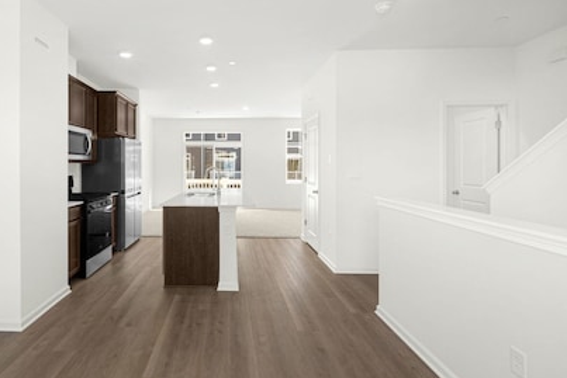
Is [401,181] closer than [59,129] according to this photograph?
No

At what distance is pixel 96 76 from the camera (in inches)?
211

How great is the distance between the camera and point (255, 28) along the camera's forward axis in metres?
3.74

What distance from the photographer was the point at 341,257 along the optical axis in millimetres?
4824

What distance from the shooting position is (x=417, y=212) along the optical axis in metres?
2.95

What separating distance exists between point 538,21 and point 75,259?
214 inches

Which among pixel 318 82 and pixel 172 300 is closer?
pixel 172 300

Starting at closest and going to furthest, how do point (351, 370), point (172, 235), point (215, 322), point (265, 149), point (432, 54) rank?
point (351, 370), point (215, 322), point (172, 235), point (432, 54), point (265, 149)

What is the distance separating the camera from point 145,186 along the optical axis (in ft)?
31.4

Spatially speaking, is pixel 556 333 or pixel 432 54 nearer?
pixel 556 333

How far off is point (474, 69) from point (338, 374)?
4.00 meters

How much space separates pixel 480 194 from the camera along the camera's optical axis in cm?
449

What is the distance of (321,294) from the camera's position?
3983 millimetres

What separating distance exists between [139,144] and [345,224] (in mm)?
3613

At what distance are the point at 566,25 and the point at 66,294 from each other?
18.9 ft

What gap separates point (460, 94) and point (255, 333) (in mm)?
3744

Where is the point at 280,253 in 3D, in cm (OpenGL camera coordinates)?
(-10, -98, -578)

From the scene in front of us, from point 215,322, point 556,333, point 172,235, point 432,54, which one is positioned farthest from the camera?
point 432,54

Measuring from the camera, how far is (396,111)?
189 inches

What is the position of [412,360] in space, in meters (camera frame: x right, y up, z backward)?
(0.83, -1.15, -2.74)

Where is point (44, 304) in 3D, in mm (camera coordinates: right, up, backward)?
(-2154, -1041, -3036)

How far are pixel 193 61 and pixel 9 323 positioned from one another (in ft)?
12.1

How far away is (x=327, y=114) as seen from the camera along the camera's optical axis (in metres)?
5.16
